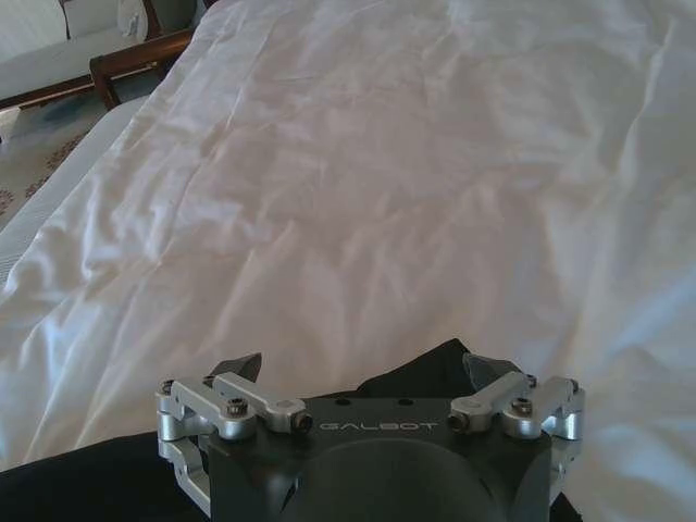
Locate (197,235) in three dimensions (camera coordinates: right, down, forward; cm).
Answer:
(-16.8, -3.4, 49.2)

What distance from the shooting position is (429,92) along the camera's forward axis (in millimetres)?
582

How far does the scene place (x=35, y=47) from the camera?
3.383 m

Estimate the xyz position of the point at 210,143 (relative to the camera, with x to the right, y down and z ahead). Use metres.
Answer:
(-0.201, -0.185, 0.644)

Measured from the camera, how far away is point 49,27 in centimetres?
328.1

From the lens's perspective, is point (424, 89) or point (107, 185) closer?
point (424, 89)

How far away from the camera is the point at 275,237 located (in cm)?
45.9

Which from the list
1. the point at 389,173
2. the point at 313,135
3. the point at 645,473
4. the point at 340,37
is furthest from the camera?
the point at 340,37

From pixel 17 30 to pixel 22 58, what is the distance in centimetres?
25.5

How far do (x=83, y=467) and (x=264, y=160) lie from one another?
0.400 metres

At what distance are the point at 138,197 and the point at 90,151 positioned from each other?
34.33 inches

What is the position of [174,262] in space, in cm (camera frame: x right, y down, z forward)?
(-18.2, -0.2, 46.0)

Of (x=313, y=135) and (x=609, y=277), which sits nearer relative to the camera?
(x=609, y=277)

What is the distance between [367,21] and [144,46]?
1039mm

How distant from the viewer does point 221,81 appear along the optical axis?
2.747ft

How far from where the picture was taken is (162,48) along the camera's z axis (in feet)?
4.884

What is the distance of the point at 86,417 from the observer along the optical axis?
1.157ft

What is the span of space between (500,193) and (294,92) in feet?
1.400

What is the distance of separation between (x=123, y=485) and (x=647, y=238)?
42.6 centimetres

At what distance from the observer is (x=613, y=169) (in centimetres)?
40.0

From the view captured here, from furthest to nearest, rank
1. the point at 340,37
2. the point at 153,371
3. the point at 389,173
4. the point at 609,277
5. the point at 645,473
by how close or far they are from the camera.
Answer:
the point at 340,37 > the point at 389,173 > the point at 153,371 > the point at 609,277 > the point at 645,473

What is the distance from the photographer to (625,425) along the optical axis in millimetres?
252

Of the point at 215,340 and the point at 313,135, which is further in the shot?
the point at 313,135
